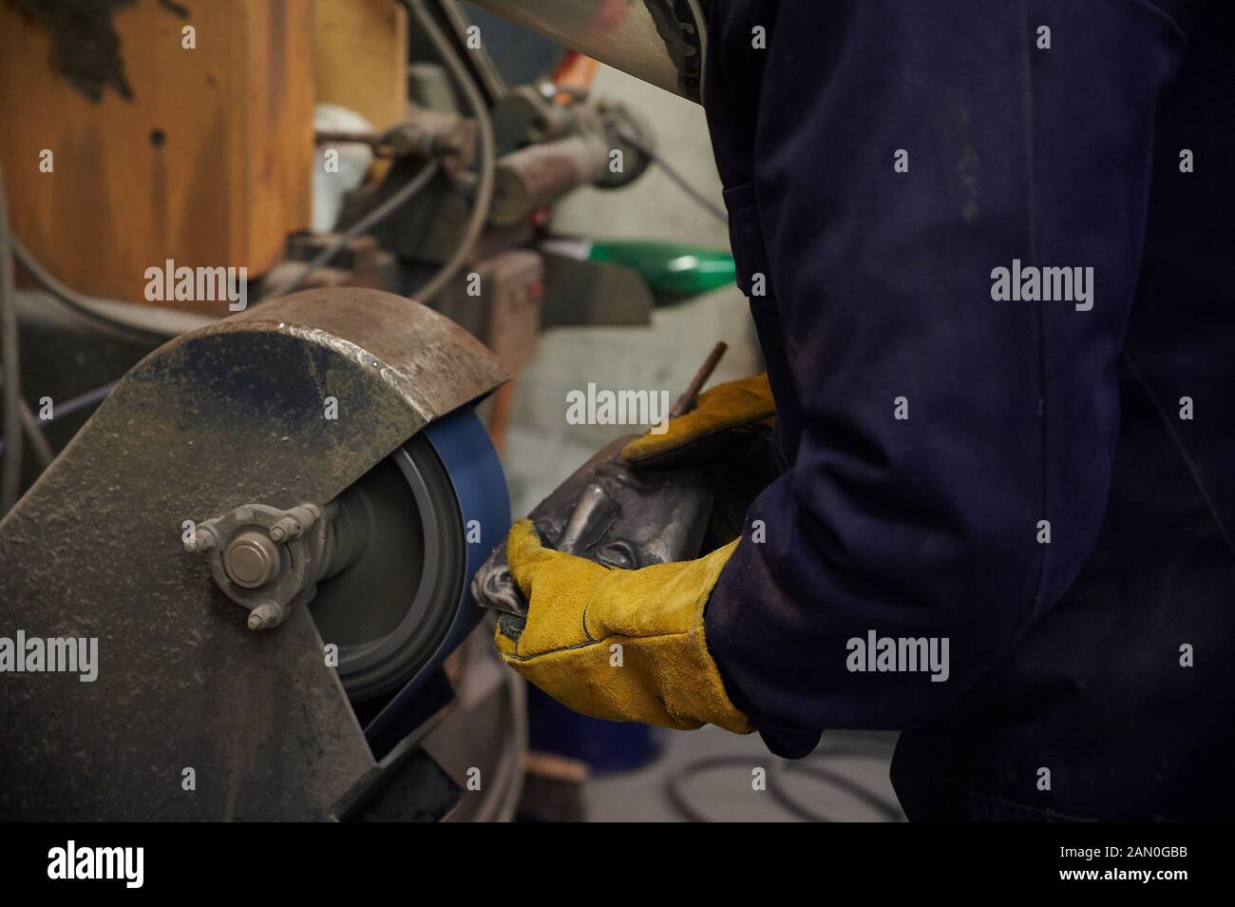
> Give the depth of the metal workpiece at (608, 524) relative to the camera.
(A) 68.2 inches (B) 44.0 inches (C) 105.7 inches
(B)
